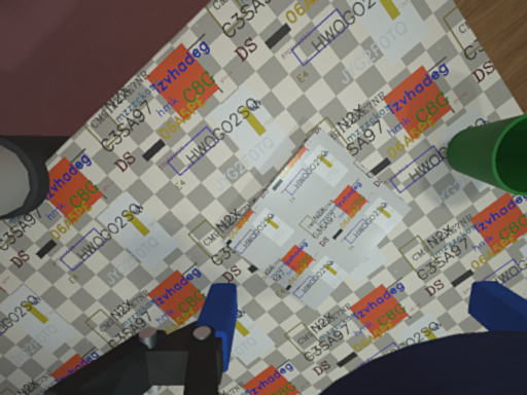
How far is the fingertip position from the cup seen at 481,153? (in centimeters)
23.1
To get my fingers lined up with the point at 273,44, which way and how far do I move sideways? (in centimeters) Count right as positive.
-2.7
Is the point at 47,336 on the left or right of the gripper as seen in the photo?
left
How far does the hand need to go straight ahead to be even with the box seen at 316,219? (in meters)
0.195
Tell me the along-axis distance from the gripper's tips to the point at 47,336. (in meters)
0.207
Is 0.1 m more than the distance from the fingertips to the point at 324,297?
No.
